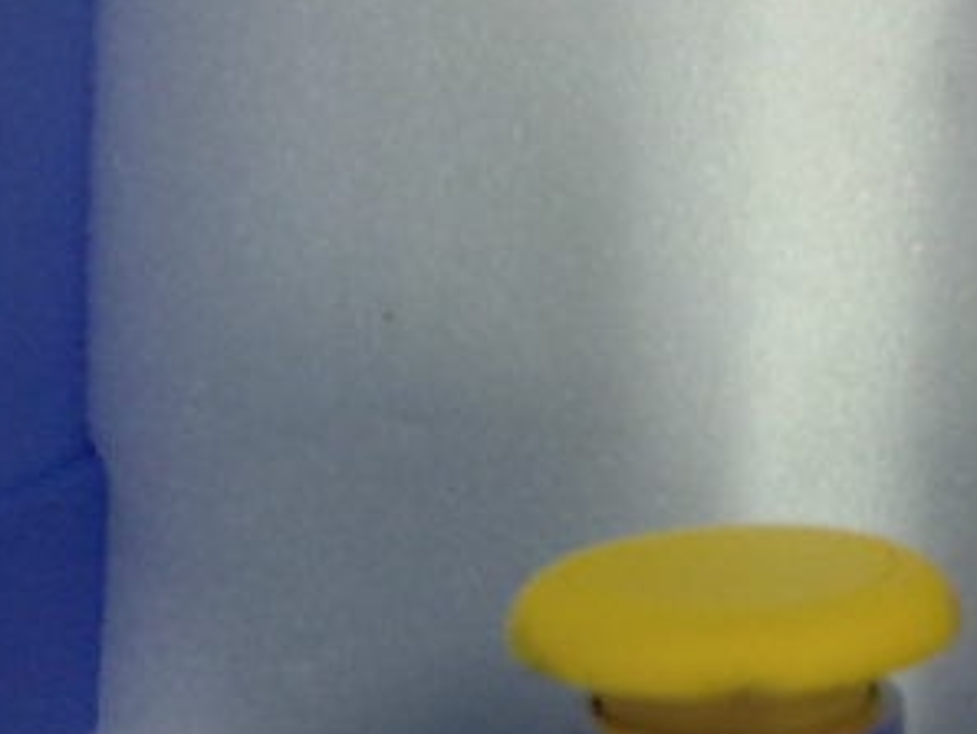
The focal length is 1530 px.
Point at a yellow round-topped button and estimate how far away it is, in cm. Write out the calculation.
Position in the image: (705, 633)
Opposite edges: (511, 638), (949, 638)
Size in pixels = 949 - 511 = 438 px
True size ≈ 4.4 cm
Distance = focal length · true size / size in pixels = 1530 · 4.4 / 438 = 15.4 cm
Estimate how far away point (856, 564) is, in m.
0.160
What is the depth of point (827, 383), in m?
0.178
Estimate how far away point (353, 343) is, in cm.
17.6
